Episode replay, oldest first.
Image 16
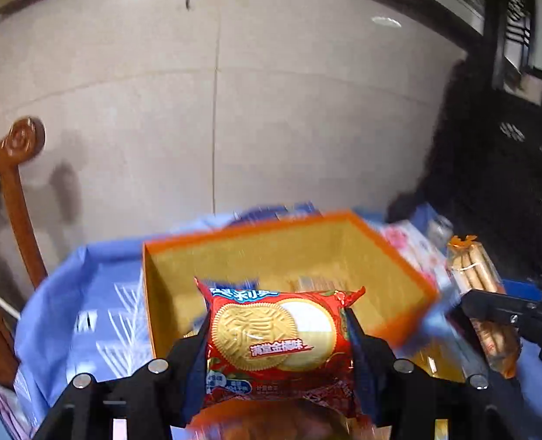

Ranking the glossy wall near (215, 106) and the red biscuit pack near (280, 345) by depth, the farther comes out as the glossy wall.
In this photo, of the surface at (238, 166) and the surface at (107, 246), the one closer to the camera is the surface at (107, 246).
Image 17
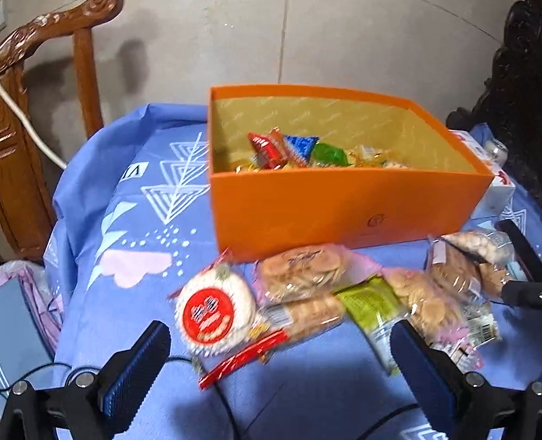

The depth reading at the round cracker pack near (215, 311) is 21.0 centimeters.
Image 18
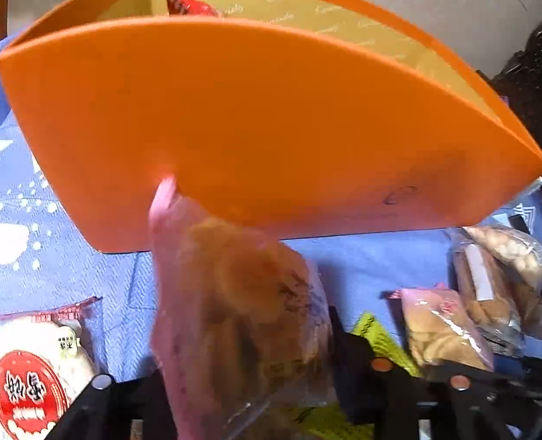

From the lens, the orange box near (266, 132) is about 7.7 centimeters away.
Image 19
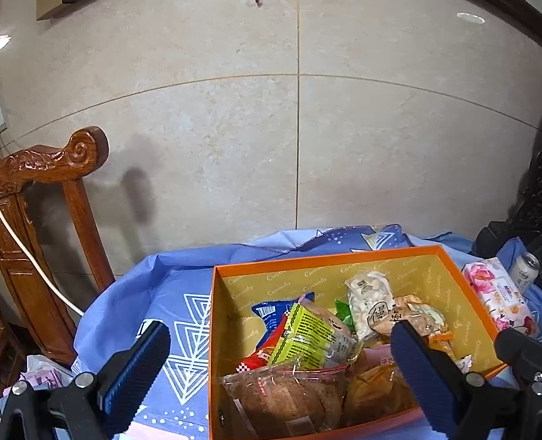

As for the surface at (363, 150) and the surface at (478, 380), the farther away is the surface at (363, 150).
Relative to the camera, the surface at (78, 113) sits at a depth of 36.4 centimeters.
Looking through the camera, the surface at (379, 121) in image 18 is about 7.9 centimeters away.
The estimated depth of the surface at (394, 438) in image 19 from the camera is 22.1 centimeters.
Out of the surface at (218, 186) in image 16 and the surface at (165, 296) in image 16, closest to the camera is the surface at (165, 296) in image 16.
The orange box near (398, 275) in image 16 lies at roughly 35.6 centimeters from the camera.
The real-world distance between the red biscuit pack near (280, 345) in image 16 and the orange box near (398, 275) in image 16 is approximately 32.5 centimeters.
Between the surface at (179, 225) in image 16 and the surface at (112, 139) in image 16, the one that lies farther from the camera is the surface at (179, 225) in image 16.
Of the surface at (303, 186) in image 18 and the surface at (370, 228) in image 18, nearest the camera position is the surface at (303, 186) in image 18.
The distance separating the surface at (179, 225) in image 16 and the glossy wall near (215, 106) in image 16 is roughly 24.0 centimeters.
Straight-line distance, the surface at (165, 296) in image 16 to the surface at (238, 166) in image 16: 26.1 centimeters.
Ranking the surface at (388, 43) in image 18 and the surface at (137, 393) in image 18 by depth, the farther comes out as the surface at (388, 43) in image 18.
